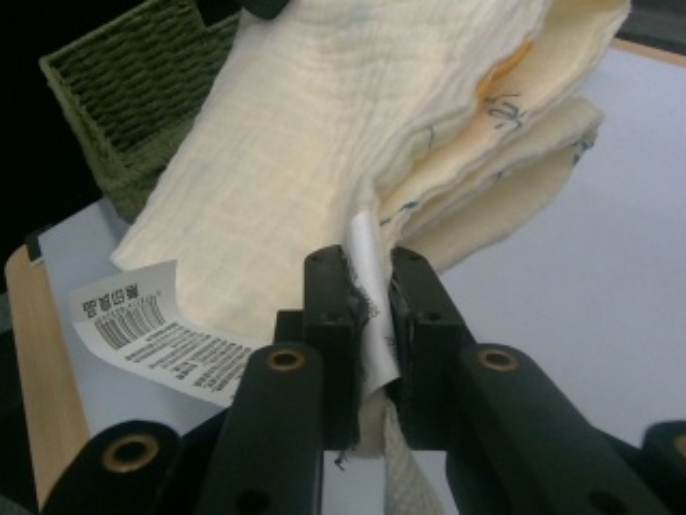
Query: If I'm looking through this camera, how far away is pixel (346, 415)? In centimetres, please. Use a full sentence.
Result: Relative to the camera, pixel (346, 415) sits at a depth of 7.9 cm.
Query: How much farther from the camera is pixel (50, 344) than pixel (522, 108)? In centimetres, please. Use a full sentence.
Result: Relative to pixel (522, 108), pixel (50, 344) is further back by 23.0 cm.
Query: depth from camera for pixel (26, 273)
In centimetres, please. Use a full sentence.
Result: The distance between the lens and pixel (26, 273) is 42.8 cm.
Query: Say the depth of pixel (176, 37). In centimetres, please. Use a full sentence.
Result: Judging by eye, pixel (176, 37) is 44.4 cm from the camera.
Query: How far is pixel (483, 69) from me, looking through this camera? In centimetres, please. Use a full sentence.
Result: From the viewpoint of this photo, pixel (483, 69) is 12.8 cm away.
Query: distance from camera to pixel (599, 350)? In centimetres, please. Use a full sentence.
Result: The camera's distance to pixel (599, 350) comes out to 25.0 cm.
